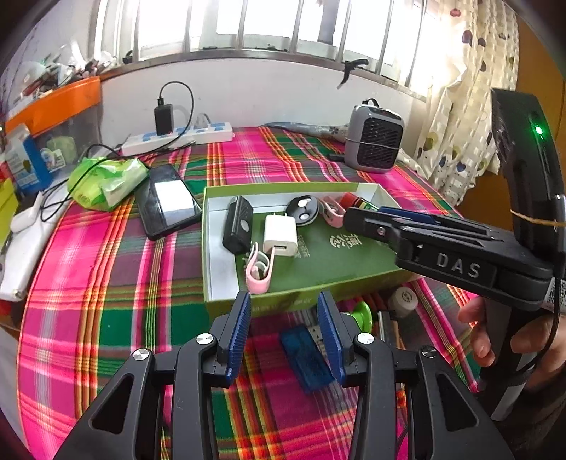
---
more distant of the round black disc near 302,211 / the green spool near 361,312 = the round black disc
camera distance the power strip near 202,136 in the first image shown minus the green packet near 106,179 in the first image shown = 185 millimetres
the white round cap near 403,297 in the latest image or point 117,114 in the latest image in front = the white round cap near 403,297 in the latest image
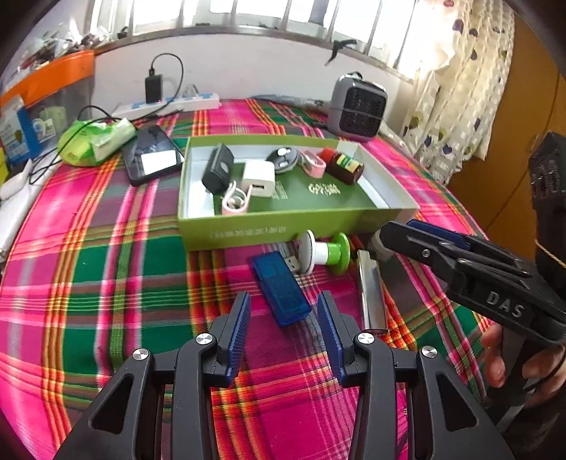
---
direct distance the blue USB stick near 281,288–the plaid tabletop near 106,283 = 135 millimetres
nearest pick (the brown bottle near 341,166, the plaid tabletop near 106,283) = the plaid tabletop
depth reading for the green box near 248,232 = 158 millimetres
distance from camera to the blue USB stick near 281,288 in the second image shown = 138 millimetres
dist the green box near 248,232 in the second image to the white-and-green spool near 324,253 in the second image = 57 millimetres
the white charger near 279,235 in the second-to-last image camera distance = 206 millimetres
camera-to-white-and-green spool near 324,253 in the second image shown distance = 153 millimetres
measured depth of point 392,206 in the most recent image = 245 millimetres
